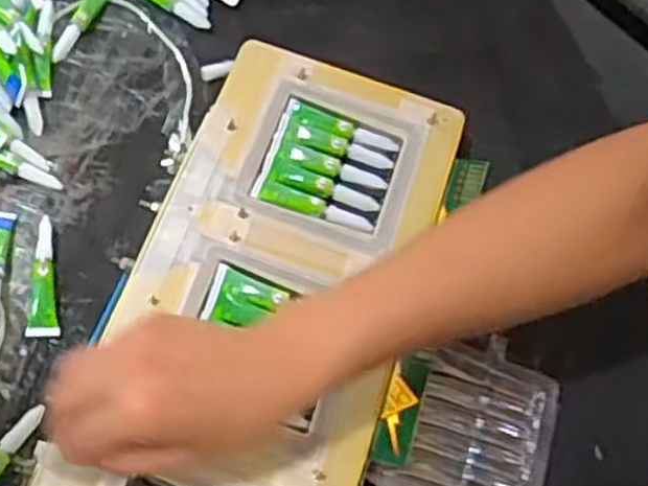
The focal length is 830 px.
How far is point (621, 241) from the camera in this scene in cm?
41.7

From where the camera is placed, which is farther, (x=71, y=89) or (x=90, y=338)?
(x=71, y=89)

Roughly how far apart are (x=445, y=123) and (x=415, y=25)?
119 mm

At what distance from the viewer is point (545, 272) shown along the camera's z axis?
430mm

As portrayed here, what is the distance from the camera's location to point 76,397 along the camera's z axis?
0.41m

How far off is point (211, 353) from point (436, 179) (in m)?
0.23

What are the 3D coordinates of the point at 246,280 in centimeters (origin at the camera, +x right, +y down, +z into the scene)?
(-5.0, 2.3, 52.4)

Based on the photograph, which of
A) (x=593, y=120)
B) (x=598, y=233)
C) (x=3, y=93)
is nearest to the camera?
(x=598, y=233)

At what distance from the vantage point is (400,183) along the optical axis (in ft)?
1.86

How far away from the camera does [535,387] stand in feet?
1.80

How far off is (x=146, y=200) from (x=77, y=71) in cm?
12.8

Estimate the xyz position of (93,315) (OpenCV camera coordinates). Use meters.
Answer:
(-0.151, 0.047, 0.533)

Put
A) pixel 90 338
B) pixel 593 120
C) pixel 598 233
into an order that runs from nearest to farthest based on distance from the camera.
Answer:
pixel 598 233
pixel 90 338
pixel 593 120

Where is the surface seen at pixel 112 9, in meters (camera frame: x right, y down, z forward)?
(-0.165, -0.182, 0.622)

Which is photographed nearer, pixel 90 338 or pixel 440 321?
pixel 440 321

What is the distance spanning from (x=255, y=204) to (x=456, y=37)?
233mm

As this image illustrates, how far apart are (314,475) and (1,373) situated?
20.2 cm

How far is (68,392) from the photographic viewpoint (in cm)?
40.9

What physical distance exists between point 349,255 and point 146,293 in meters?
0.13

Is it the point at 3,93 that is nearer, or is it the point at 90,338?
the point at 90,338

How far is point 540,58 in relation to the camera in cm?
64.9

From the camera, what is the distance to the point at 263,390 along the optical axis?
1.355ft

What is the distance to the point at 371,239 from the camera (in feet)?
1.80
